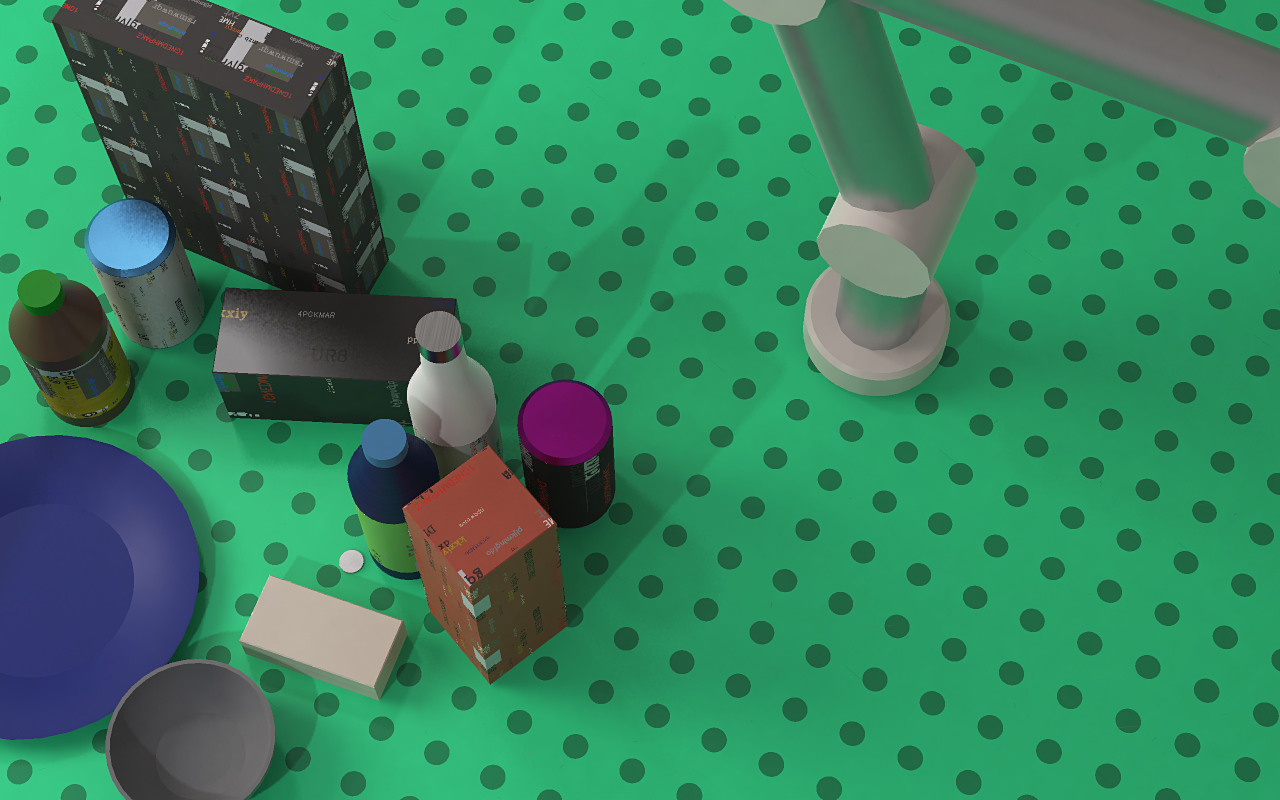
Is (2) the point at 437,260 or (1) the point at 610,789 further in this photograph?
(2) the point at 437,260

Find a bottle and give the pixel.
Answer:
[451, 396]

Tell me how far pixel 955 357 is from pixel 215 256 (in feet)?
1.886

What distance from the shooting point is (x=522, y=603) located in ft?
4.962

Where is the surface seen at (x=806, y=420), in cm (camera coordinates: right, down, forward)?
(12.5, 1.5, 168.5)

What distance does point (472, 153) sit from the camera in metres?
1.788

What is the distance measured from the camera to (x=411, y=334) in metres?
1.631

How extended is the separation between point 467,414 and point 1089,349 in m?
0.498

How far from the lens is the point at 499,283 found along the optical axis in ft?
5.700

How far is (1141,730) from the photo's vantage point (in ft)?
5.180

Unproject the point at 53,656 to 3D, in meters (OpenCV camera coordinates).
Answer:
(-0.419, 0.183, 1.605)

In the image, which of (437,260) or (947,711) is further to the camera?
(437,260)

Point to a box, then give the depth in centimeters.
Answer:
(232, 137), 153.8 centimeters

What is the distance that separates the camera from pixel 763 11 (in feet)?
4.369

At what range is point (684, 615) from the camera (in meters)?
1.619

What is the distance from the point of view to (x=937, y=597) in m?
1.623

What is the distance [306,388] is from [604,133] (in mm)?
337

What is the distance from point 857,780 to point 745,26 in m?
0.637
